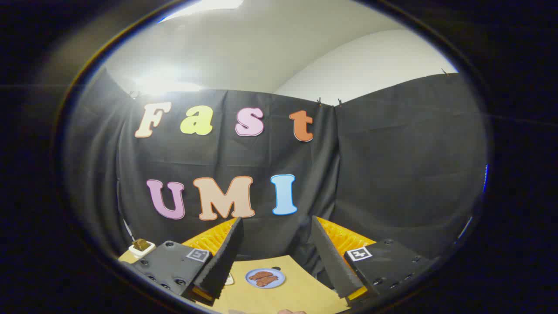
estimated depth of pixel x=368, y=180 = 74.1 cm
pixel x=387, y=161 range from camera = 63.6 cm
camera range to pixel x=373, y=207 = 67.5 cm
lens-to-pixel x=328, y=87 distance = 105.8 cm
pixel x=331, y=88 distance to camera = 103.2 cm
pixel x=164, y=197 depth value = 68.0 cm
